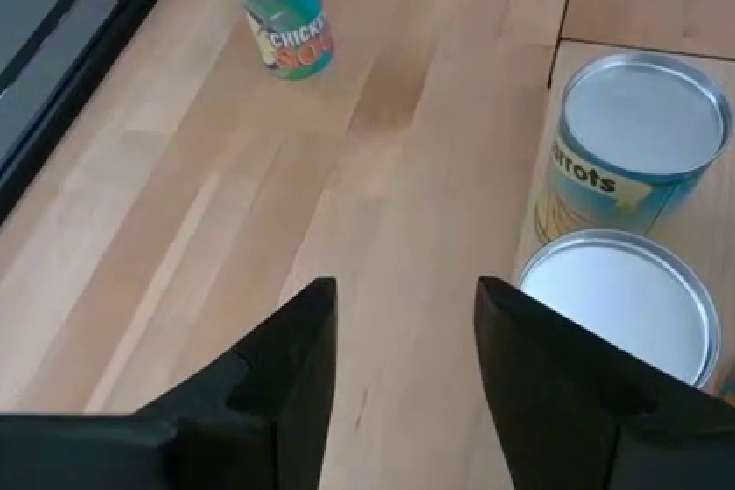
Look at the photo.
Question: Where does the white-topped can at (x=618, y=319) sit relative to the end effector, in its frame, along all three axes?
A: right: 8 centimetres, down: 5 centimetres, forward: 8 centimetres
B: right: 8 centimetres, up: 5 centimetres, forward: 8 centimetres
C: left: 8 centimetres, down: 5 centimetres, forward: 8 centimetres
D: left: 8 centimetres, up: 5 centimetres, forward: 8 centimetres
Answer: A

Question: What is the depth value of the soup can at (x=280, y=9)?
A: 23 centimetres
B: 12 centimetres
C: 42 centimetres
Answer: C

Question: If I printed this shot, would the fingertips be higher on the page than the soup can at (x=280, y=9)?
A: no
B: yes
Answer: A

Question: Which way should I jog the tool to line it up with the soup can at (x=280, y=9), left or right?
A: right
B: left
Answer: B

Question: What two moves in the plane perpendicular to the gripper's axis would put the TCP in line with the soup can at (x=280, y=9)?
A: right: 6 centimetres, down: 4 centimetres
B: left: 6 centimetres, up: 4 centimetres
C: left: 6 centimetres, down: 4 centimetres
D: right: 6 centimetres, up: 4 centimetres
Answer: B

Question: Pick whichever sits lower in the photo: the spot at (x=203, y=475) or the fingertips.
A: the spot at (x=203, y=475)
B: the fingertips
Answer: A

